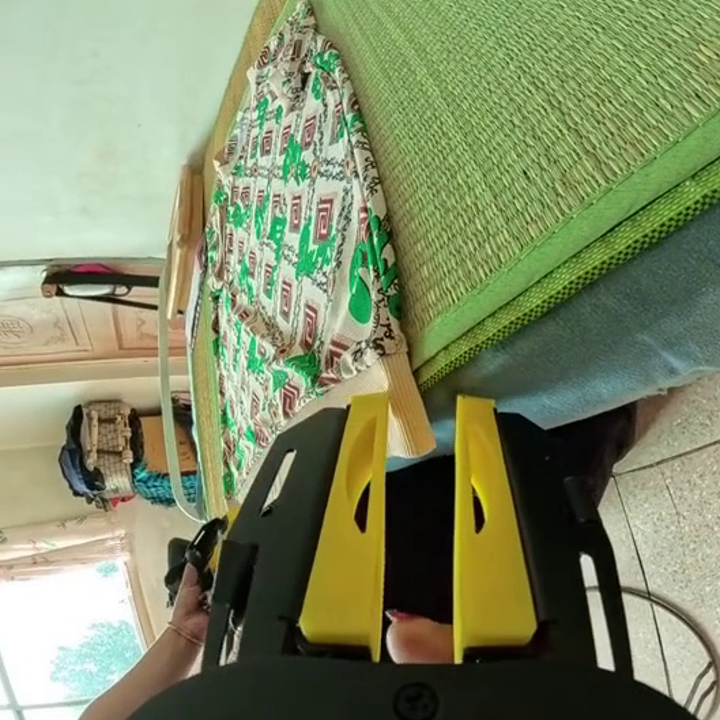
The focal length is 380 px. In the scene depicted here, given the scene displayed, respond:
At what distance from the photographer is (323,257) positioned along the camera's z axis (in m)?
0.32

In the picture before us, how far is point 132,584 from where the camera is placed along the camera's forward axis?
100.09 inches

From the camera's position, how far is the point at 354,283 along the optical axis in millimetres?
257

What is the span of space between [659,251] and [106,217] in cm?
163.3

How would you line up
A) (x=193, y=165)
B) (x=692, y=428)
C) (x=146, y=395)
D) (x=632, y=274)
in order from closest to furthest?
(x=632, y=274) < (x=692, y=428) < (x=193, y=165) < (x=146, y=395)

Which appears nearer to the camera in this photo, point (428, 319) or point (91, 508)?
point (428, 319)

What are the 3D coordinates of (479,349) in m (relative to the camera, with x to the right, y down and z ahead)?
(0.056, -0.006, 0.173)

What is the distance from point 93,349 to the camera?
6.695 ft

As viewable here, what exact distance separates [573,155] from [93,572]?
381.9cm

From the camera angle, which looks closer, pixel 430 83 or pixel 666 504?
pixel 430 83

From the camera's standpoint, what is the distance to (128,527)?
8.900 ft

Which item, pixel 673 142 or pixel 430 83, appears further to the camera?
pixel 430 83

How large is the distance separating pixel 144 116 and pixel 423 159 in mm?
1197

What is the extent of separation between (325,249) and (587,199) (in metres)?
0.23

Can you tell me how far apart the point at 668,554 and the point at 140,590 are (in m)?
3.56

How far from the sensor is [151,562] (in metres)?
2.71

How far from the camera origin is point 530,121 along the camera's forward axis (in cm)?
14.6

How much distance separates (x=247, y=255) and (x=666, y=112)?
0.59m

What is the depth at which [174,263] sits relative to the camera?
1.11 metres

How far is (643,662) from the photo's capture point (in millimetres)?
473

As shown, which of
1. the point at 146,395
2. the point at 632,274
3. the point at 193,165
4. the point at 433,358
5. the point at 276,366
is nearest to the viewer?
the point at 632,274

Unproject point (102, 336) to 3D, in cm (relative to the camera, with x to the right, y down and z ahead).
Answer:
(-149.4, -17.2, 196.6)

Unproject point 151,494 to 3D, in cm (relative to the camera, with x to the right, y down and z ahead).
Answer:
(-168.7, 100.4, 268.3)
